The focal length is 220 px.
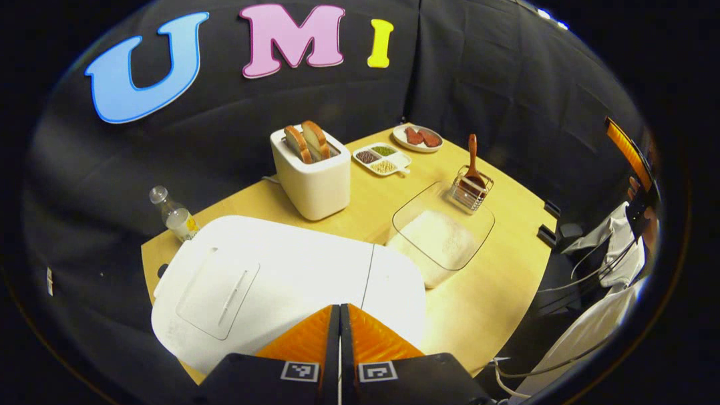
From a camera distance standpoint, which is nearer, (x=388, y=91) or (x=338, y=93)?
(x=338, y=93)

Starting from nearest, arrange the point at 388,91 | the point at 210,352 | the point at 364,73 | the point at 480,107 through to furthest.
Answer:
the point at 210,352 < the point at 364,73 < the point at 388,91 < the point at 480,107

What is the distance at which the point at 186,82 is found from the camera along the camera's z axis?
0.290 m

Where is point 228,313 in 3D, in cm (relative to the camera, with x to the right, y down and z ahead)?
(-10.8, 10.6, 13.1)

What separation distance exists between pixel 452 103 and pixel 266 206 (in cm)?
115.7

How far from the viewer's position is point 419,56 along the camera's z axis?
818mm

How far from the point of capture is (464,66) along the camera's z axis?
84.6 centimetres

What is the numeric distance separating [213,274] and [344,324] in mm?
134

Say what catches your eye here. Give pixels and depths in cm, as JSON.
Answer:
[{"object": "counter", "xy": [482, 299], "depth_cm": 35.5}, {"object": "white rice cooker", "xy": [255, 286], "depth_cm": 15.9}]

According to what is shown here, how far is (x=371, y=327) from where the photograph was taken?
4.10 inches

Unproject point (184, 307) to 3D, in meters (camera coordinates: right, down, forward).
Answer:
(-0.150, 0.104, 0.117)

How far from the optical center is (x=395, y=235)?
1.167 ft

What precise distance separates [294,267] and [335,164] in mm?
255

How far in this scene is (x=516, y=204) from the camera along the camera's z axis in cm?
58.3

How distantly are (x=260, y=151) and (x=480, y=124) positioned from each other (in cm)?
117.1

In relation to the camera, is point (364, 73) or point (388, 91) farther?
point (388, 91)

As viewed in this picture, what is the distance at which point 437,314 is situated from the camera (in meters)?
0.333

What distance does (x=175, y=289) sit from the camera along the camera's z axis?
0.410ft
